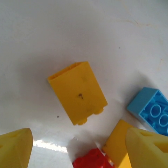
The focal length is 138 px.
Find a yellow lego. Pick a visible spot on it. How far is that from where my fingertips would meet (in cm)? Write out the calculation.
Where the fingertips would meet: at (78, 135), depth ≈ 9.4 cm
Yellow lego: at (78, 91), depth ≈ 10.0 cm
Ahead = object depth - fingertip depth = 10.0 - 9.4 = 0.6 cm
Right of the fingertips ≈ 0.0 cm
Down from the fingertips ≈ -2.9 cm
Total distance = sqrt(ahead^2 + right^2 + down^2) = sqrt(0.6^2 + 0.0^2 + (-2.9)^2) = 3.0 cm
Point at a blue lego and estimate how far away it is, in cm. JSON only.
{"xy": [157, 112], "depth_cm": 13.6}
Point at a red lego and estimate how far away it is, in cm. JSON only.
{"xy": [92, 159], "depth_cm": 13.1}
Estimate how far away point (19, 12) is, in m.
0.112
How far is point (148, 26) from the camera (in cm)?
14.7
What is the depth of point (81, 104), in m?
0.102
